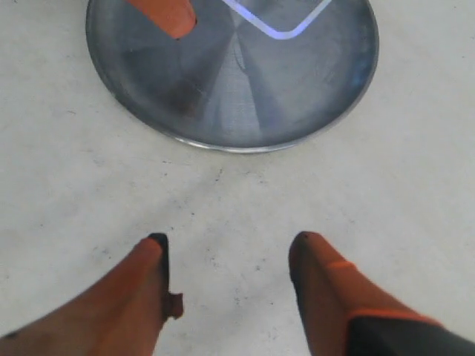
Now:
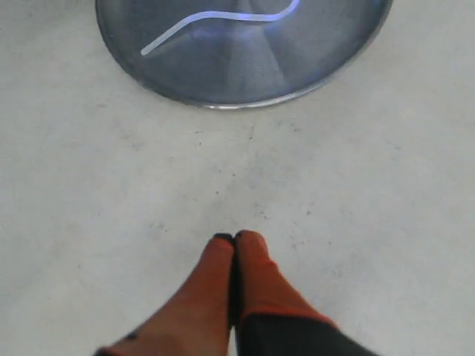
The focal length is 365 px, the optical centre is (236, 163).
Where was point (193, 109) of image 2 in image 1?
[165, 138]
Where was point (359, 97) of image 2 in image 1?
[325, 164]
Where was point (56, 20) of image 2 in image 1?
[42, 12]
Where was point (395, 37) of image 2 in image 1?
[367, 116]
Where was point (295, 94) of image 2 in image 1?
[268, 148]
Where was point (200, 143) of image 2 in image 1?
[165, 174]
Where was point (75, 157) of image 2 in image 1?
[28, 160]
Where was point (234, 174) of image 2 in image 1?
[192, 213]
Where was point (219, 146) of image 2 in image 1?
[183, 181]
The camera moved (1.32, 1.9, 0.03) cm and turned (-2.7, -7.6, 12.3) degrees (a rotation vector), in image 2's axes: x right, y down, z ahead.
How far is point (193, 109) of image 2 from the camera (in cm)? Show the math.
Match in image 1: (165, 138)
Lens distortion: small
With the camera's turn undone = (165, 138) rotated by (2.7, 7.6, -12.3) degrees = (208, 132)
Parallax in y = 132 - 109 = 23 px
Pixels from centre = 132 - 163 = -31 px
Depth = (focal length * move down - pixels from centre * move ahead) / parallax = (365 * 1.9 - (-31) * 0.03) / 23 = (693.5 - (-0.93)) / 23 = 694.43 / 23 = 30.2 cm
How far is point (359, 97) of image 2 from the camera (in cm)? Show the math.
Match in image 1: (325, 164)
Lens distortion: small
With the camera's turn undone = (325, 164) rotated by (2.7, 7.6, -12.3) degrees = (374, 121)
Parallax in y = 121 - 97 = 24 px
Pixels from centre = 121 - 163 = -42 px
Depth = (focal length * move down - pixels from centre * move ahead) / parallax = (365 * 1.9 - (-42) * 0.03) / 24 = (693.5 - (-1.26)) / 24 = 694.76 / 24 = 28.9 cm
